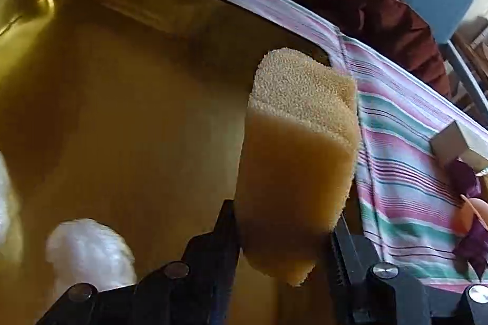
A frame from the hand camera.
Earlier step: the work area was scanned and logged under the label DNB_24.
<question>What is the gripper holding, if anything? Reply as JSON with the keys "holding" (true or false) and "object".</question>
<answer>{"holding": true, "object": "sponge"}</answer>
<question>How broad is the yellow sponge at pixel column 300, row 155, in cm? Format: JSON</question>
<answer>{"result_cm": 3.2}</answer>
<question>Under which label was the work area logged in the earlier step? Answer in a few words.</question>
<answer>label DNB_24</answer>
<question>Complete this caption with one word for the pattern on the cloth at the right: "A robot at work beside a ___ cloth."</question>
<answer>striped</answer>
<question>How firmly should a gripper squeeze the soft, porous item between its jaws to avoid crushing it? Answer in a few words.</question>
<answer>gently, with light pressure</answer>
